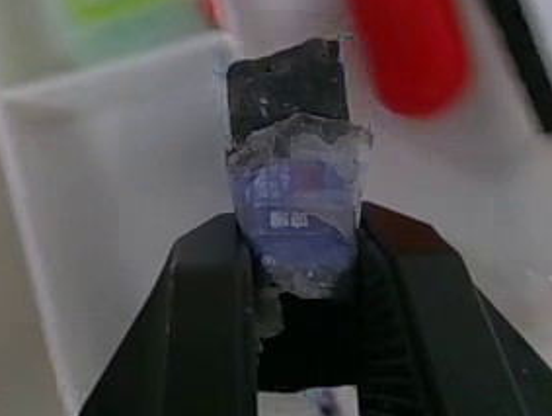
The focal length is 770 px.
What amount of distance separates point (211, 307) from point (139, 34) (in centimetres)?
6.7

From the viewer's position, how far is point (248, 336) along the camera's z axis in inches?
2.75

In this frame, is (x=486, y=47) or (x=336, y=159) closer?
(x=336, y=159)

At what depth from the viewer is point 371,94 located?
133mm

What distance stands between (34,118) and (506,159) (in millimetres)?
81

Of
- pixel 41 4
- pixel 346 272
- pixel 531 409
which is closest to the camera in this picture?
pixel 531 409

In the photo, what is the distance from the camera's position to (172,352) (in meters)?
0.068

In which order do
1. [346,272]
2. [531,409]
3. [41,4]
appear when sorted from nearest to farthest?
[531,409], [346,272], [41,4]

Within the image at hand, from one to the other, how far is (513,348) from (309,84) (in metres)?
0.040

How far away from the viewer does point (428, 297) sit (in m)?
0.075

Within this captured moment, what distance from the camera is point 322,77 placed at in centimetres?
9.5

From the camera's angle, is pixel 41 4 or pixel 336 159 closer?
pixel 336 159

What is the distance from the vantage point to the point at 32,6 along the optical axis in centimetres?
12.6

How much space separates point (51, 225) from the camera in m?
0.126

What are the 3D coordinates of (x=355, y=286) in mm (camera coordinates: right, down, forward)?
(9, 9, 88)

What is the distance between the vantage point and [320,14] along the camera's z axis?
0.134 m

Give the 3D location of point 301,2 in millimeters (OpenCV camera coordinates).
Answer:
(4, -36, 134)

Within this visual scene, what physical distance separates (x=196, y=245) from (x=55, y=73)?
0.055 meters

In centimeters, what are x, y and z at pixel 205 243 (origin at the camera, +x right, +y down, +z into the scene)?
(-0.8, 0.4, 8.7)

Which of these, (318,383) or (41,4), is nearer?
(318,383)

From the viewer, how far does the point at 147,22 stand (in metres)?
0.126

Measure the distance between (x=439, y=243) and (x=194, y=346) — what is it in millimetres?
31
